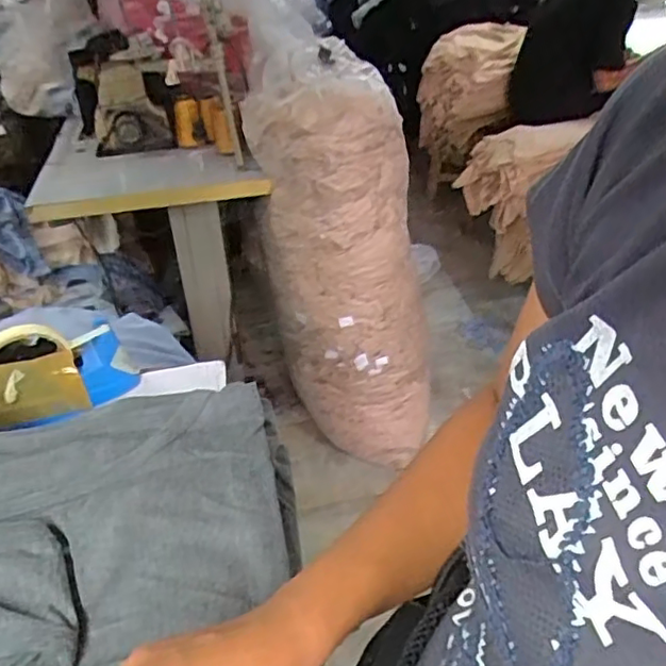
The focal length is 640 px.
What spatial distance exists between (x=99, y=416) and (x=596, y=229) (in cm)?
39.8

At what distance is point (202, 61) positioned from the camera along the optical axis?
4.387 ft

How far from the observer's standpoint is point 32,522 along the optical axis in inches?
16.65

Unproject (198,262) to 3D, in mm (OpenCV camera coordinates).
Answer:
(-376, -198, 1787)

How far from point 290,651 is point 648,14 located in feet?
8.208

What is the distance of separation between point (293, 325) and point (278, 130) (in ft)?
1.668

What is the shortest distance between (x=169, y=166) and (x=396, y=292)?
604 millimetres

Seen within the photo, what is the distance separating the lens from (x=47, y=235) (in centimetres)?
180.2

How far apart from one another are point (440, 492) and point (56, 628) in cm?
24.2

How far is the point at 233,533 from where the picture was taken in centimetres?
44.6

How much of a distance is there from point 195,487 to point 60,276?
63.51 inches

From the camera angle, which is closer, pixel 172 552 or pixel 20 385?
pixel 172 552

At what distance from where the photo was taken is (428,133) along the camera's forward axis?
252.5cm

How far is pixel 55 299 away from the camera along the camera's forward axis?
1.925 metres

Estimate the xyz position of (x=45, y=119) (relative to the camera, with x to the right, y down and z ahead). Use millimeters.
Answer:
(-810, -600, 1801)

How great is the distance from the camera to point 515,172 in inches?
73.91

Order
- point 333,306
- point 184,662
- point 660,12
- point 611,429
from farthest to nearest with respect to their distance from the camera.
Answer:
point 660,12 → point 333,306 → point 184,662 → point 611,429

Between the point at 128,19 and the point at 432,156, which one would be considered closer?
the point at 128,19

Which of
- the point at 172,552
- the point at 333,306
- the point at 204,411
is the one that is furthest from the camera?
the point at 333,306

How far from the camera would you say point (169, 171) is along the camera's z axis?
1.451 meters

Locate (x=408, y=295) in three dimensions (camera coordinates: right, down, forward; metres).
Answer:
(0.183, -0.092, 1.565)

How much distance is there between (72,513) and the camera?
0.439 metres

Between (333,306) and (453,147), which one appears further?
(453,147)
